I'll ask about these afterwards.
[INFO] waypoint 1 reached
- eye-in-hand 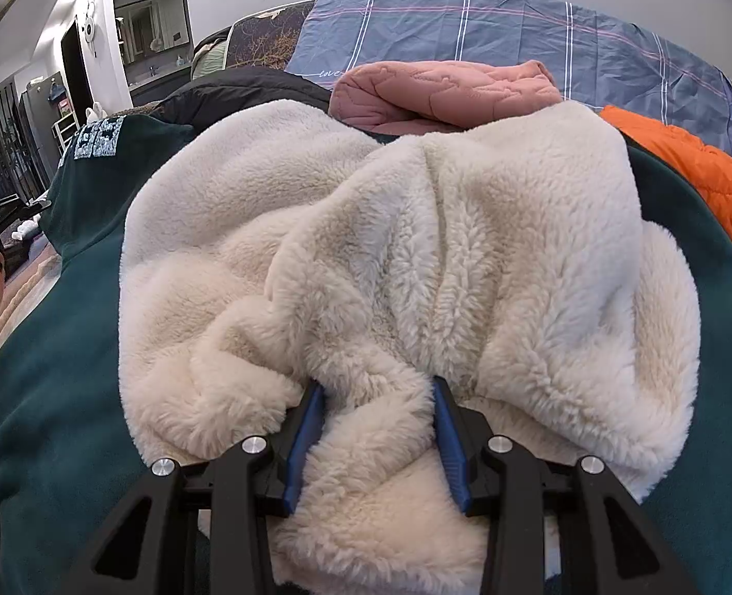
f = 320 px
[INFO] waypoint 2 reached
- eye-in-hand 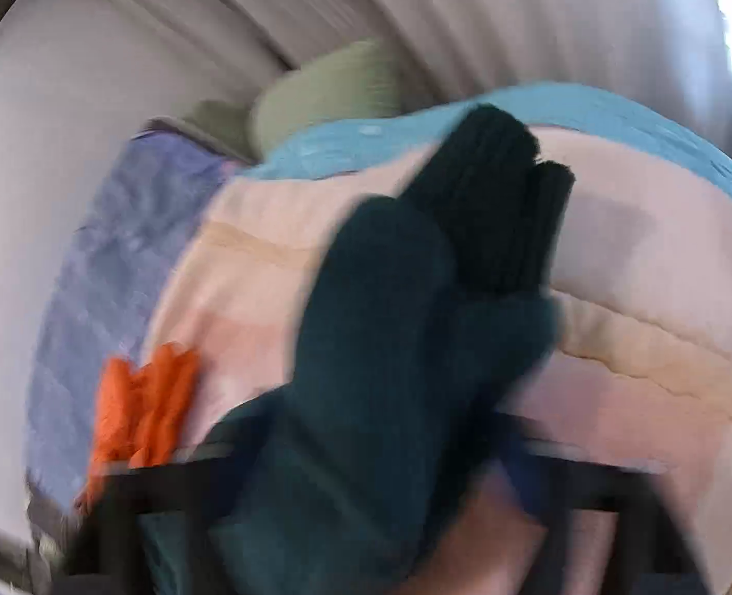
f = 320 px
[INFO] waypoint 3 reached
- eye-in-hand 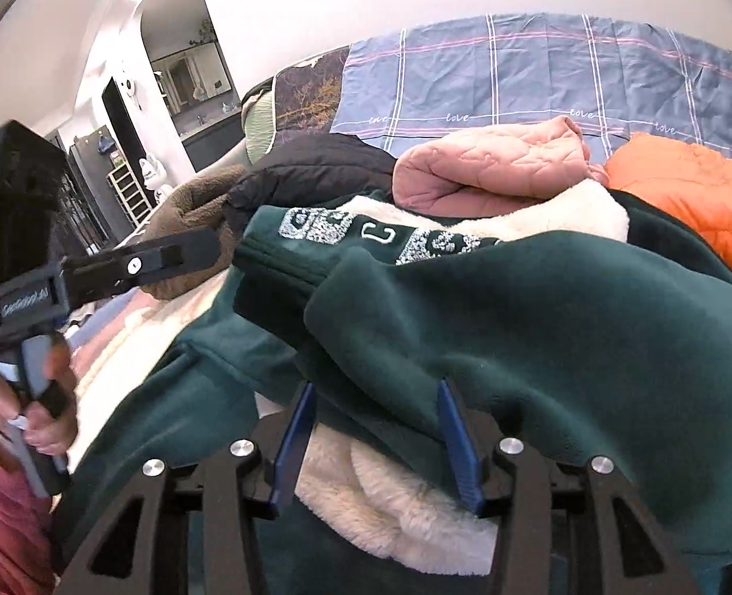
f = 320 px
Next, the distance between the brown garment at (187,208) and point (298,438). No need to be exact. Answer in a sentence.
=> The distance is about 45cm.
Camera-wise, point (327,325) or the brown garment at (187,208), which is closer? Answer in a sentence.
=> Pretty sure it's point (327,325).
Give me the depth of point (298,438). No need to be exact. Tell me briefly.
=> 9cm from the camera.
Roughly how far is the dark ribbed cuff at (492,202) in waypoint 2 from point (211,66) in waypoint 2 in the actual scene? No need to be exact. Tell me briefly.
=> roughly 134cm
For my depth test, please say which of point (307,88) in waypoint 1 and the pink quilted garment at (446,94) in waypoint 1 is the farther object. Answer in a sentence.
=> That would be point (307,88) in waypoint 1.
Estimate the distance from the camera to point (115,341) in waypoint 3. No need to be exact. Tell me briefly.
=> 43cm.
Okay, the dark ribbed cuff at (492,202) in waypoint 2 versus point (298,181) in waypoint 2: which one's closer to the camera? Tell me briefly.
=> The dark ribbed cuff at (492,202) in waypoint 2, it seems.
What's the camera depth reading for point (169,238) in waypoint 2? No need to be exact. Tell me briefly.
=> About 81cm.
